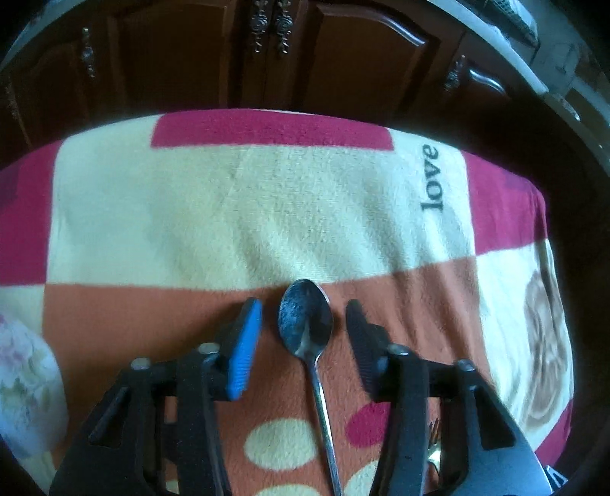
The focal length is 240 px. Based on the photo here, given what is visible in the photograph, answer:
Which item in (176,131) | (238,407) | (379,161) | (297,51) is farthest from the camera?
(297,51)

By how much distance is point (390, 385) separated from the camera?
0.07m

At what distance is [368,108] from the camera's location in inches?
18.24

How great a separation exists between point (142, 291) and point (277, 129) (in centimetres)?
12.5

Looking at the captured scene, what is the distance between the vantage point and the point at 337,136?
138 mm

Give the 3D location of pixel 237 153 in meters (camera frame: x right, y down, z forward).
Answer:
(-0.037, -0.056, 0.125)

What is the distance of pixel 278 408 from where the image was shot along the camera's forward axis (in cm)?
10.0

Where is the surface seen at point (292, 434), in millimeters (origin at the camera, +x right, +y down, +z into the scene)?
(-5, 95, 93)

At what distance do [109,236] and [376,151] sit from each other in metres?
0.18

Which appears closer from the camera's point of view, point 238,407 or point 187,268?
point 238,407

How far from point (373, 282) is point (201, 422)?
0.12 meters

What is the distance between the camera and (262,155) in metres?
0.13

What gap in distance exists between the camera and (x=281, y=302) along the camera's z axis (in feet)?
0.40

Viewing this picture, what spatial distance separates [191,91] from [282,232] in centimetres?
47.7

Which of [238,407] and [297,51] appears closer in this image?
[238,407]

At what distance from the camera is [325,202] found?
137 mm

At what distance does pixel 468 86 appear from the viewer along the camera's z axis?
367 millimetres

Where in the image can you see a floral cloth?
(23, 382)

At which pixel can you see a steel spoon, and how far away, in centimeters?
[305,322], 11.9 centimeters

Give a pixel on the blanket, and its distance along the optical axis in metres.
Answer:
(229, 213), 0.126 metres
